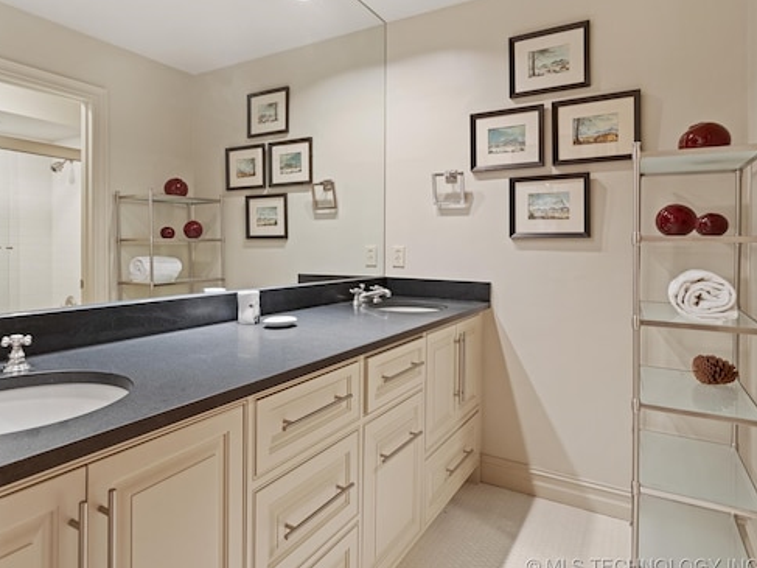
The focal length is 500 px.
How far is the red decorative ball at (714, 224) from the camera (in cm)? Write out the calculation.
Edges: (696, 224), (729, 224)
Actual size ≈ 11.3 cm
Apparent size = 729 - 696 = 33 px
Depth = focal length * actual size / apparent size = 500 * 11.3 / 33 = 171.2 cm
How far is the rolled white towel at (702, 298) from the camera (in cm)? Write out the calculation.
Edges: (667, 295), (737, 295)
Actual size ≈ 23.0 cm
Apparent size = 737 - 667 = 70 px
Depth = focal length * actual size / apparent size = 500 * 23.0 / 70 = 164.3 cm
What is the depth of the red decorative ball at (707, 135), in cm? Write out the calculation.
Edges: (678, 141), (731, 137)
Actual size ≈ 18.1 cm
Apparent size = sqrt((731 - 678)^2 + (141 - 137)^2) = 53 px
Depth = focal length * actual size / apparent size = 500 * 18.1 / 53 = 170.8 cm
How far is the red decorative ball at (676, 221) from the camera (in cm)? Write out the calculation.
Edges: (654, 219), (697, 219)
Actual size ≈ 14.9 cm
Apparent size = 697 - 654 = 43 px
Depth = focal length * actual size / apparent size = 500 * 14.9 / 43 = 173.3 cm
